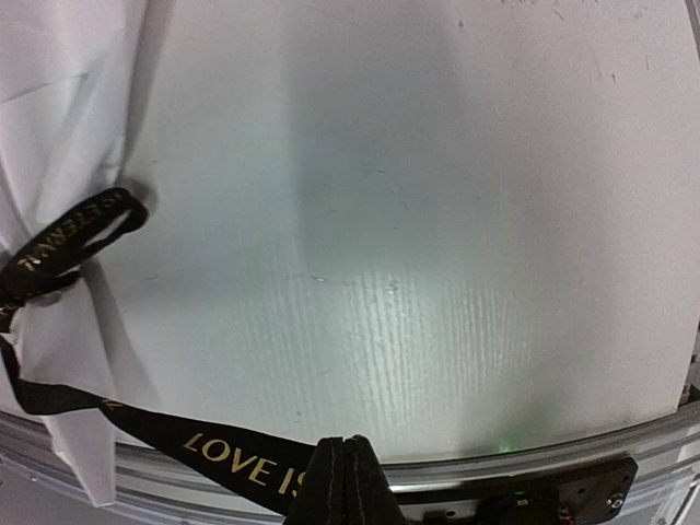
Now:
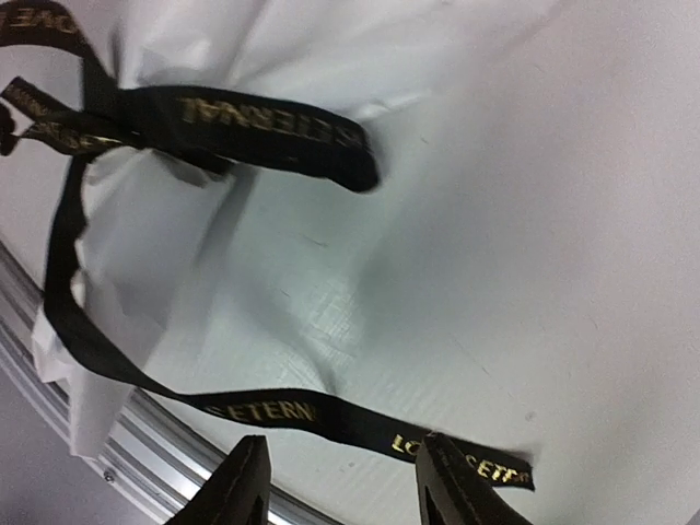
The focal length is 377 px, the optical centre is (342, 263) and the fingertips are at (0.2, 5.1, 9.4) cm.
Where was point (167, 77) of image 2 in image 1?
[8, 256]
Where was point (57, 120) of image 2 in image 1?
out of view
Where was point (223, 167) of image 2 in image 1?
[73, 277]
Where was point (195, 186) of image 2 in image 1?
[56, 303]
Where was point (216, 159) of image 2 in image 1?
[62, 277]
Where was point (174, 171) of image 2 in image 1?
[44, 302]
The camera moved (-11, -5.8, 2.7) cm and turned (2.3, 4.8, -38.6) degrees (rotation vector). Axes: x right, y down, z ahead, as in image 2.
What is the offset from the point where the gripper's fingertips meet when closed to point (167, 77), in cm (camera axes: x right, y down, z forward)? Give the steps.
Same point in image 1: (8, 256)
Lens distortion: too large to triangulate
Estimated depth ≈ 12.3 cm
Right of the camera ≈ -6.7 cm
Down from the camera ≈ -7.2 cm
From the fingertips = (right, down, depth) − fingertips = (-6.7, -7.2, 12.3) − (0.2, 5.1, 9.4) = (-6.9, -12.3, 2.9) cm
Would the fingertips close on that exact spot? no
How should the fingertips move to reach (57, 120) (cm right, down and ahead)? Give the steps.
Same point in image 1: out of view, so can't triangulate
Estimated depth ≈ 13.6 cm
Right of the camera ≈ -13.6 cm
Down from the camera ≈ -6.8 cm
From the fingertips = (right, down, depth) − fingertips = (-13.6, -6.8, 13.6) − (0.2, 5.1, 9.4) = (-13.8, -11.9, 4.2) cm
Would the fingertips close on that exact spot? no
